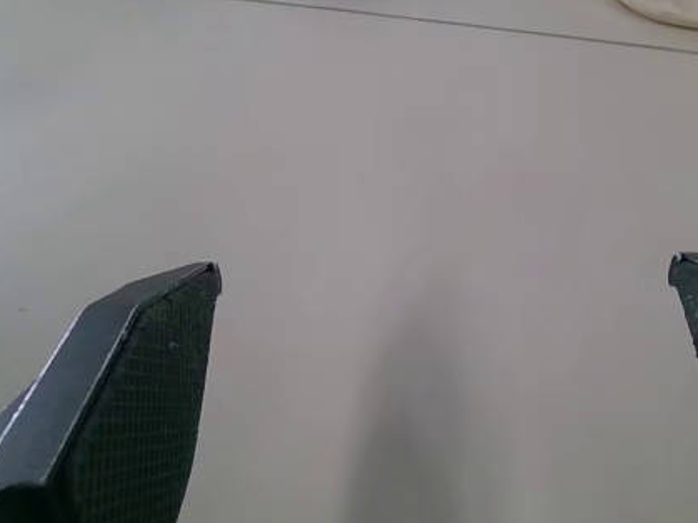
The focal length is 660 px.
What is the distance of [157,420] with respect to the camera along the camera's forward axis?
7.4 cm

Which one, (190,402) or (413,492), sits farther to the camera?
(413,492)

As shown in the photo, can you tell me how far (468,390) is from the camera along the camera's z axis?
6.03 inches

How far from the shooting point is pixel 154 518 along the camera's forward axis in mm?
72

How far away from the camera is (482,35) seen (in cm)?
28.7

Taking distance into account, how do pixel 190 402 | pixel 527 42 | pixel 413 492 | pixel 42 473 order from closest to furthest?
pixel 42 473 → pixel 190 402 → pixel 413 492 → pixel 527 42

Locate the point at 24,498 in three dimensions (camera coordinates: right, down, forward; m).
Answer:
(-0.027, 0.020, 0.057)

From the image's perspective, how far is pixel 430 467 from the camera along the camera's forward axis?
0.141 m

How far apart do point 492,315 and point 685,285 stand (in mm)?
75

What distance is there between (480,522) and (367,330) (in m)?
0.053

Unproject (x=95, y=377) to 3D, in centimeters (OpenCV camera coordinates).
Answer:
(-2.5, 1.1, 6.5)

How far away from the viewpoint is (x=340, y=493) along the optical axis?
13.7 cm

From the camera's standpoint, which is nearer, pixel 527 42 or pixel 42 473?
pixel 42 473

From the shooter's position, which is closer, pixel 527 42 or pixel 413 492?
pixel 413 492

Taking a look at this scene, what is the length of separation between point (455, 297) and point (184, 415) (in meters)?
0.104

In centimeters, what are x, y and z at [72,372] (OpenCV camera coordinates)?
(-2.7, 1.1, 6.6)

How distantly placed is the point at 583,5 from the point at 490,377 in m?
0.219

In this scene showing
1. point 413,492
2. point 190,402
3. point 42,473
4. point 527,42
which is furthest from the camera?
point 527,42

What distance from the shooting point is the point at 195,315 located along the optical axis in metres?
0.093

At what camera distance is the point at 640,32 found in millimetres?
280

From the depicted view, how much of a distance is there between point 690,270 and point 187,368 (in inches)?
2.83

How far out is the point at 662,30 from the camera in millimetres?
281
